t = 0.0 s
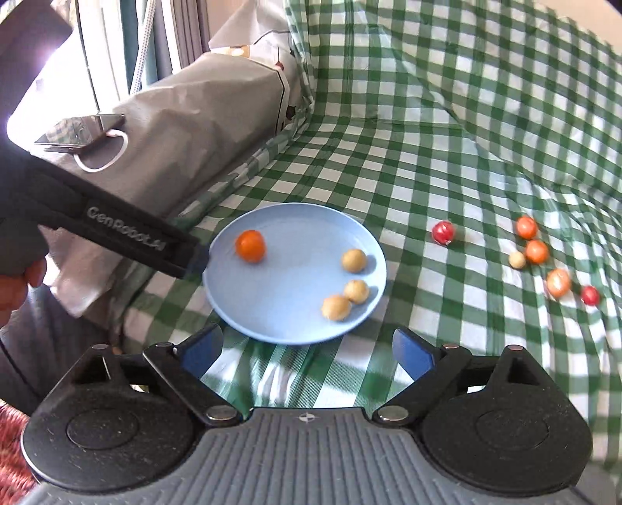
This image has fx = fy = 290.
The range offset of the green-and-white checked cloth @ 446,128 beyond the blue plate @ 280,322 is 0.20 m.
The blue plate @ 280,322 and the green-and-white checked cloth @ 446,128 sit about 0.48 m from each other.
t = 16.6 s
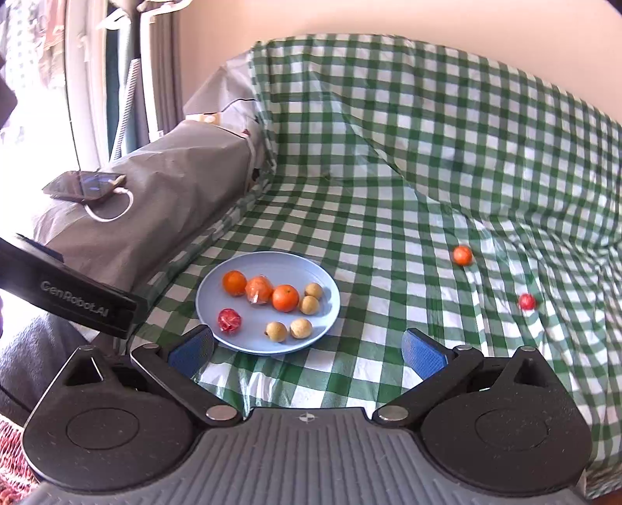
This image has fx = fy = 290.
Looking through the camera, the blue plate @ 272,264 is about 0.46 m away.
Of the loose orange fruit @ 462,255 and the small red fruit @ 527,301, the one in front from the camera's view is the small red fruit.
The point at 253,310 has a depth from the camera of 0.39 m.
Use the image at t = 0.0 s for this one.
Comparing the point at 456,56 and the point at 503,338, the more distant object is the point at 456,56.
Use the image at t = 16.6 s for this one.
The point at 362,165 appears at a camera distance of 0.67 m.
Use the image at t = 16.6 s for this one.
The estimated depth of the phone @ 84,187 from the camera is 0.32 m.
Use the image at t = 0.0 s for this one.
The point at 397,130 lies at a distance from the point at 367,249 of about 0.34 m.
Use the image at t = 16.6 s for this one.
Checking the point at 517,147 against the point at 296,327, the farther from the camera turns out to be the point at 517,147.
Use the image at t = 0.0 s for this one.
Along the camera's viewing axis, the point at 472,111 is 0.48 m out.
